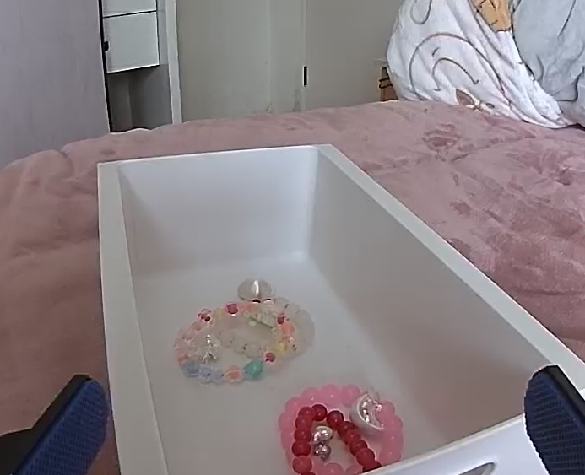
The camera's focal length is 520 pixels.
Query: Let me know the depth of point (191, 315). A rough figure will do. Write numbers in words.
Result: Fifteen inches
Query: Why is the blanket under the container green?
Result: The blanket under the container is pink, not green.
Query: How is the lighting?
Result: Soft and fairly even
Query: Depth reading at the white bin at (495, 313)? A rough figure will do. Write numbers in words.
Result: Nine inches
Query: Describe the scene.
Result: An open white container holding beaded bracelets rests on a pink, plush blanket, with dark blue gripper fingers at the lower edges of the view. Behind it are rumpled white and grey-blue bedding on the right and pale cabinet-like furniture on the left.
